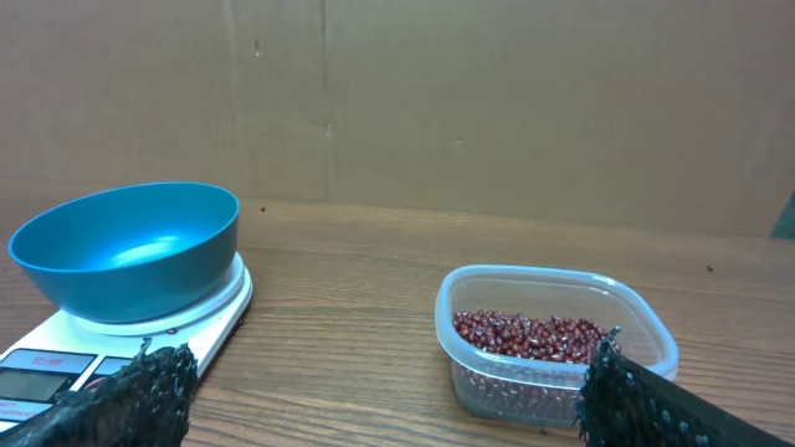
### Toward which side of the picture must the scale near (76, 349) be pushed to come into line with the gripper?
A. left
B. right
B

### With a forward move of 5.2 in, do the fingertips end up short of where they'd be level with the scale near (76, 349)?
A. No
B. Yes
B

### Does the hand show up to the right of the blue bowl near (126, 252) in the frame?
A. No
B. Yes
B

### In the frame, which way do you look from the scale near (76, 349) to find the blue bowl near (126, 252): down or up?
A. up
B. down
A

